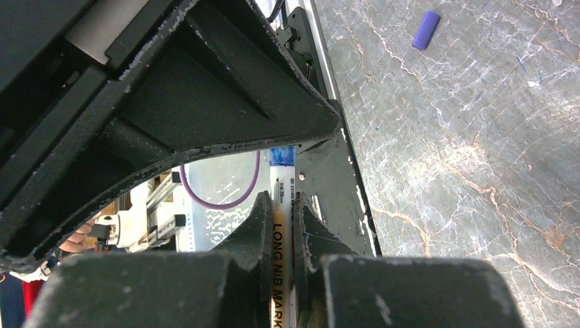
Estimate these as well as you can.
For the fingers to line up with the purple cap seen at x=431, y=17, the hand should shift 12.8cm right.
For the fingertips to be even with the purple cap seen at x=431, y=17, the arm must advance 18.4cm.
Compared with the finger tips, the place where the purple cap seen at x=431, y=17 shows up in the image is higher.
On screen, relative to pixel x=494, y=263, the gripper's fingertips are higher.
